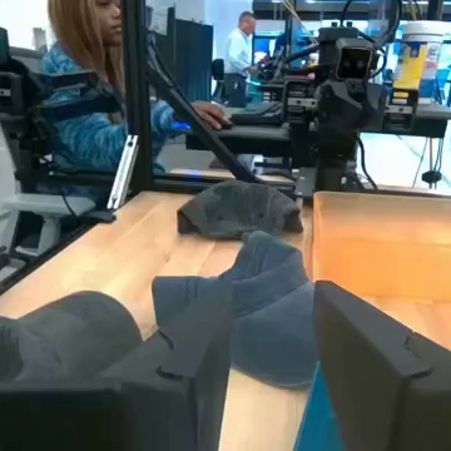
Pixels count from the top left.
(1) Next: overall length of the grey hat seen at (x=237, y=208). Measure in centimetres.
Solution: 17.6 cm
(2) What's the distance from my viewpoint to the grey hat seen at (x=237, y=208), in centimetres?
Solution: 63.6 cm
